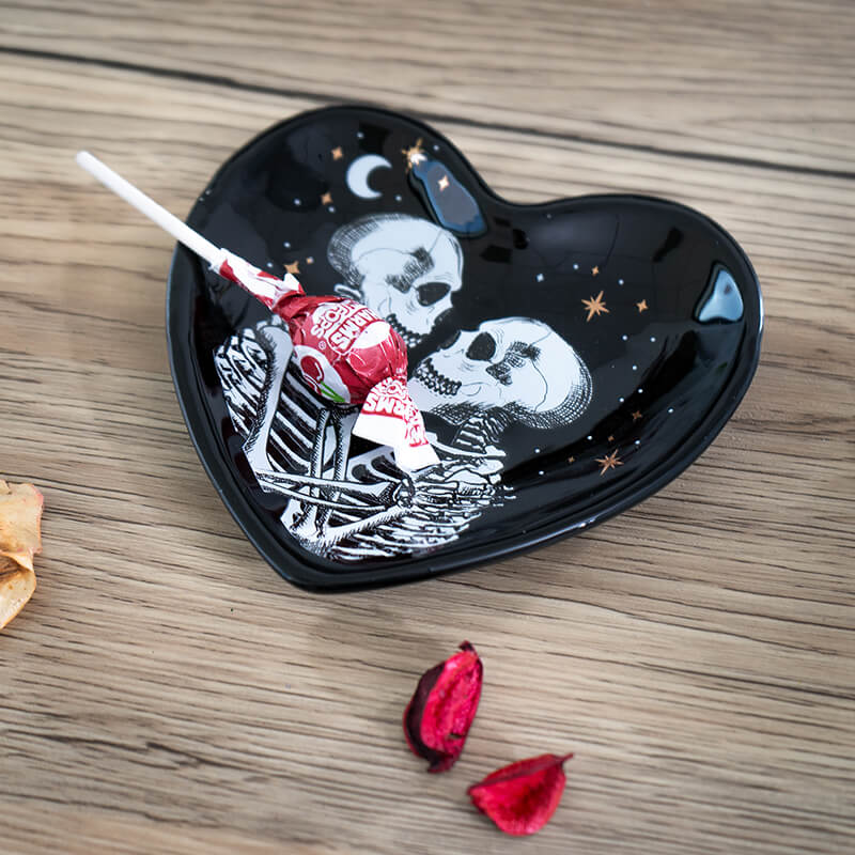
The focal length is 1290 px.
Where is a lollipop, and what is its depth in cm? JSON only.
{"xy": [317, 335], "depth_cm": 26.2}
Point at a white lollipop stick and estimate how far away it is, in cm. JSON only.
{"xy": [192, 237], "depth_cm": 27.4}
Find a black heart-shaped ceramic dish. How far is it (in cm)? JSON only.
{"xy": [483, 333], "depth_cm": 28.0}
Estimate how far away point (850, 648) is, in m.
0.258
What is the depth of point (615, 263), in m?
0.282
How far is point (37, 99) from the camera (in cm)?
32.8
